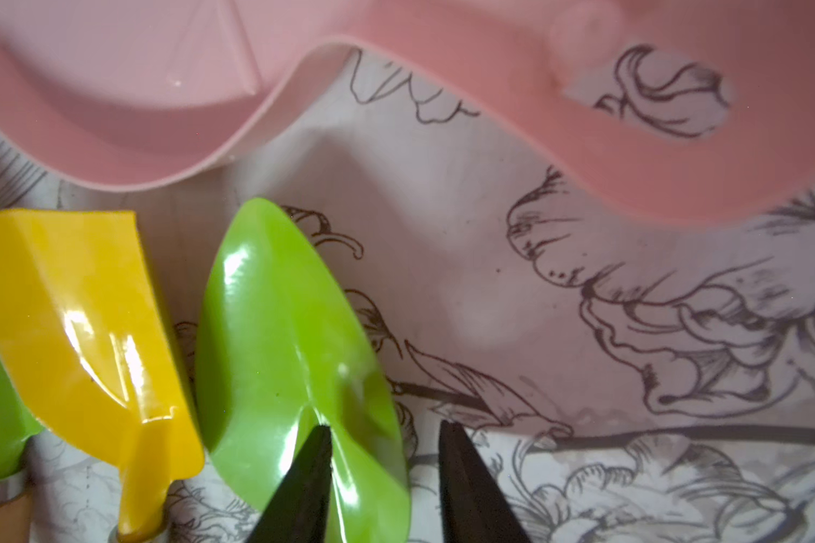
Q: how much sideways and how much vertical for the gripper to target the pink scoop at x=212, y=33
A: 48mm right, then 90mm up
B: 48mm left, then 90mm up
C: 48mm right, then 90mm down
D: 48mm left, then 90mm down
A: B: 48mm left, then 90mm up
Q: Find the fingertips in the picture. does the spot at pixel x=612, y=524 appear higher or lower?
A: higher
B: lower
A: B: lower
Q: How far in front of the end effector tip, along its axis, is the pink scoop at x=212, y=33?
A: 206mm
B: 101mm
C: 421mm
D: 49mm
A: D: 49mm
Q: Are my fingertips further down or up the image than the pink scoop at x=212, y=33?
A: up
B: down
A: B: down
